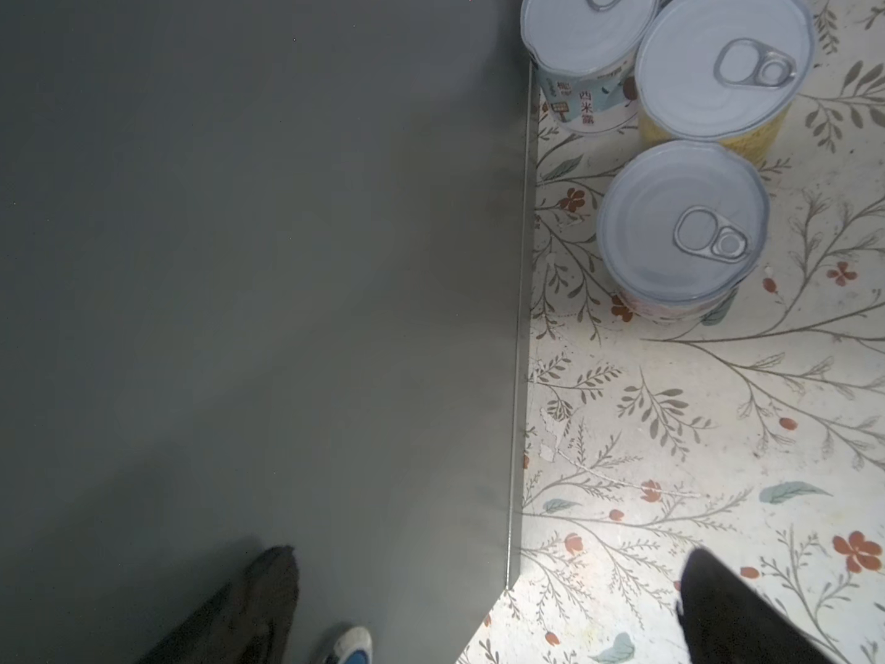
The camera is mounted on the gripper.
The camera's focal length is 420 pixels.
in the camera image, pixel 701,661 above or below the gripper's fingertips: Below.
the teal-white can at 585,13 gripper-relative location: 5.6 centimetres right / 13.1 centimetres up / 20.8 centimetres forward.
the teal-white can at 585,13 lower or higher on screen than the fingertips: Higher.
